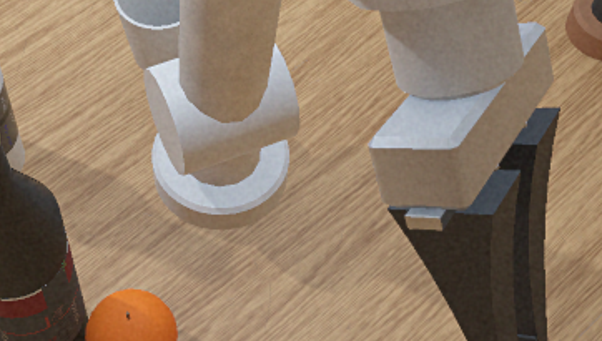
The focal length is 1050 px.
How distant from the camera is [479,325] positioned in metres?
0.425

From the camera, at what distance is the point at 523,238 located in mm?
447

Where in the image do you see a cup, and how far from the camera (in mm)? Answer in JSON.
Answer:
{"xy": [153, 7], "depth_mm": 975}

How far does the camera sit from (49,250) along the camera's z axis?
66.8 cm

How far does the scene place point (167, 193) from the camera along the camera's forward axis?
875 millimetres

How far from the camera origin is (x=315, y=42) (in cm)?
100.5

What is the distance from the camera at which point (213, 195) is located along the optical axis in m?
0.871

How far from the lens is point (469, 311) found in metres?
0.422

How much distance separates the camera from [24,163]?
0.914 m
